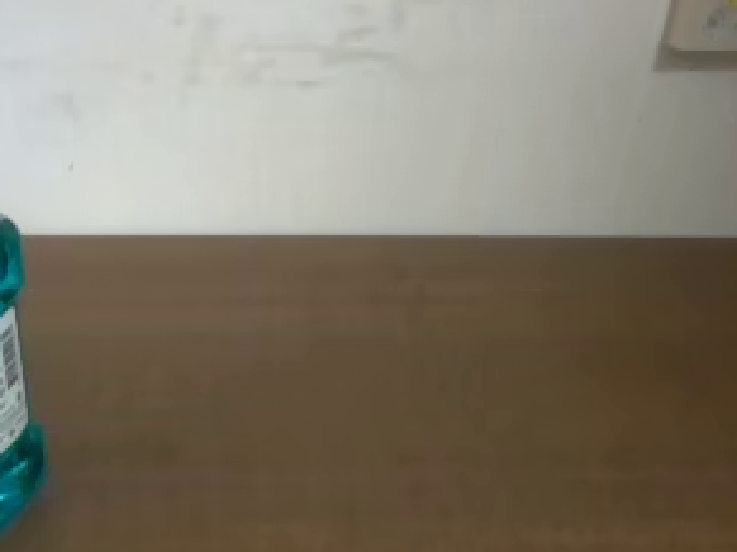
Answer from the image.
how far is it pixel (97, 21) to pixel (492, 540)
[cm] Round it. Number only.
41
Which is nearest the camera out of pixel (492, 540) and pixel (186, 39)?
pixel (492, 540)
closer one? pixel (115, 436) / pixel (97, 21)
pixel (115, 436)
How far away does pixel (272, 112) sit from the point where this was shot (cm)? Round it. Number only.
59
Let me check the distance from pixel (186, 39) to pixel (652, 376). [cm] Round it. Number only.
36
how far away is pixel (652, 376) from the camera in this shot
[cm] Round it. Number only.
50
